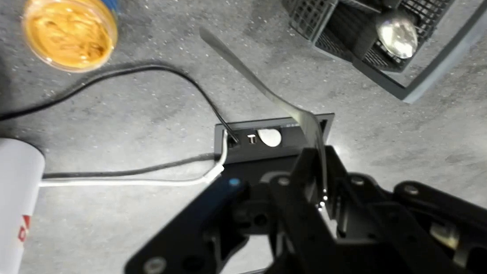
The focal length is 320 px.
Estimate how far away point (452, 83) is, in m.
0.65
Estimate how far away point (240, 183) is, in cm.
12.2
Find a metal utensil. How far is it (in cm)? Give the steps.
Pixel: (397, 34)
Opposite edges: (387, 12), (410, 57)
Apparent size = √((410 - 387)² + (57 - 12)²) = 51 px
Real size ≈ 5.6 cm
Distance from the camera = focal length · real size / apparent size = 320 · 5.6 / 51 = 35.1 cm
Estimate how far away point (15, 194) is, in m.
0.41
